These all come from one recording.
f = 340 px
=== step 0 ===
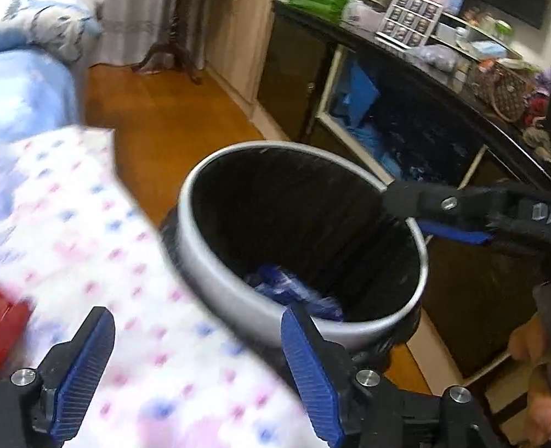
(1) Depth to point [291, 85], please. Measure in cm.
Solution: 129.7 centimetres
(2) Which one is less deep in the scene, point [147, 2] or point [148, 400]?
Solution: Point [148, 400]
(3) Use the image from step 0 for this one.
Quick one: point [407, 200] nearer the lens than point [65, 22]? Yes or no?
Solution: Yes
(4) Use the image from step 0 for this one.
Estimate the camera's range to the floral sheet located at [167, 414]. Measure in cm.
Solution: 15.3 centimetres
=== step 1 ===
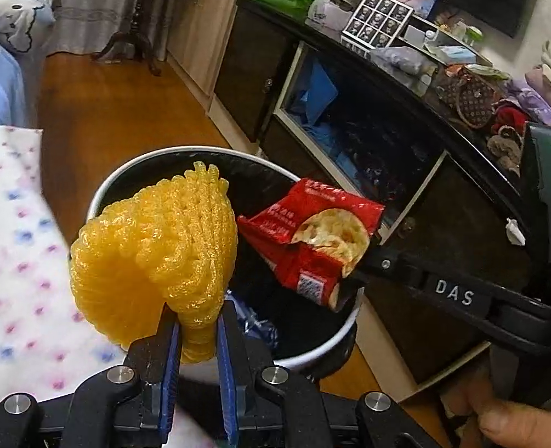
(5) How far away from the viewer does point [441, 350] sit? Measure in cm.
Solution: 72.7 centimetres
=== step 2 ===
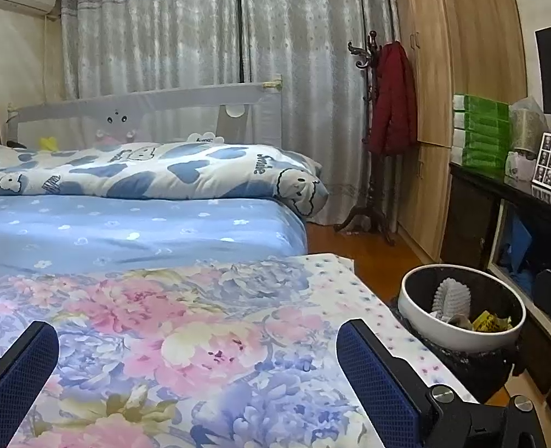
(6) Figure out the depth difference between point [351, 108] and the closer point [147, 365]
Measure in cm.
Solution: 206.2 centimetres
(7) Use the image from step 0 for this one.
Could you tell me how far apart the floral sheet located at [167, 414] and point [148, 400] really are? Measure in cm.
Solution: 1.3 centimetres
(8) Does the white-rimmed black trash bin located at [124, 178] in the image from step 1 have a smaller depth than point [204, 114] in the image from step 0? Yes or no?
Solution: Yes
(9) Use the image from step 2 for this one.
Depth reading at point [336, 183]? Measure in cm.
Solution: 256.6 centimetres
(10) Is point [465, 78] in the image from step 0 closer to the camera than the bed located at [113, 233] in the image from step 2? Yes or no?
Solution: No
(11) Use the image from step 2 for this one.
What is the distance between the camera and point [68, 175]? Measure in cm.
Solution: 122.7 centimetres
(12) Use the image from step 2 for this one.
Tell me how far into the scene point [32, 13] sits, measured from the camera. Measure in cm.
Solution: 194.5 centimetres
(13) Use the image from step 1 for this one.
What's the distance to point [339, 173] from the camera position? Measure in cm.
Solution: 99.3 centimetres
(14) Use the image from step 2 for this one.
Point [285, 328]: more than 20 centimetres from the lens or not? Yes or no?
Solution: Yes
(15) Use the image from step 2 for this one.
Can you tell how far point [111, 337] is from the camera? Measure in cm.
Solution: 34.9 centimetres
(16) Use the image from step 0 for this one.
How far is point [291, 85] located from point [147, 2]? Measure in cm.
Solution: 128.6 centimetres
